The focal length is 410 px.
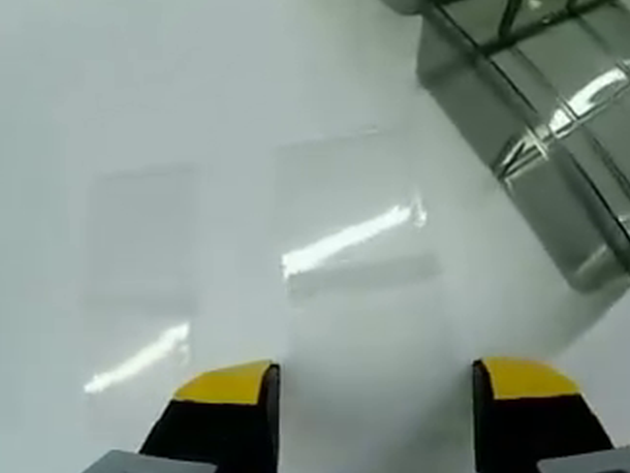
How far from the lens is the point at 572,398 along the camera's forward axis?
74 mm

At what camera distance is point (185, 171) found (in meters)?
0.155

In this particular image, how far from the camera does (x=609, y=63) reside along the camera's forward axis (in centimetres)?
14.7

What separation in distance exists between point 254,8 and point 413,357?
0.558 ft

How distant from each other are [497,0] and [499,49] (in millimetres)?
26

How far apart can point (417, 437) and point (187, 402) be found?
0.245 feet

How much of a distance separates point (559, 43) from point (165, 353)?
21.6 centimetres

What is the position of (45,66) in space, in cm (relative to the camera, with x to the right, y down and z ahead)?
(-16.2, -9.0, 18.6)

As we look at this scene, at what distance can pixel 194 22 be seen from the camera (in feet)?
0.586

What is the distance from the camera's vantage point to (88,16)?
0.635 feet

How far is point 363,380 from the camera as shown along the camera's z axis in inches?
5.04

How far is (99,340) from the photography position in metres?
0.141

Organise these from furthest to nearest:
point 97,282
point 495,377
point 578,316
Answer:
1. point 97,282
2. point 578,316
3. point 495,377

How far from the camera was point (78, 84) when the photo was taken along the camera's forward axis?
17.8 centimetres

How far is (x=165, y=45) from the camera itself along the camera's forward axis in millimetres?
177

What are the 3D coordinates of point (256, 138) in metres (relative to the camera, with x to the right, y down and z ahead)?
(-0.023, -0.038, 0.156)

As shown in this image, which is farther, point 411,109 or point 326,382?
point 411,109

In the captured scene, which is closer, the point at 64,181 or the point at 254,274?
the point at 254,274

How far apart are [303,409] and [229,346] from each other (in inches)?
1.29

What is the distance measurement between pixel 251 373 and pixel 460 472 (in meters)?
0.078

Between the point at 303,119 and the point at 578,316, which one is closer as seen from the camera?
the point at 578,316

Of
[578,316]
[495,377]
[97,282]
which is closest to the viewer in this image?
[495,377]

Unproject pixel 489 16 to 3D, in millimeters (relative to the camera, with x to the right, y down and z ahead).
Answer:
(70, -90, 139)
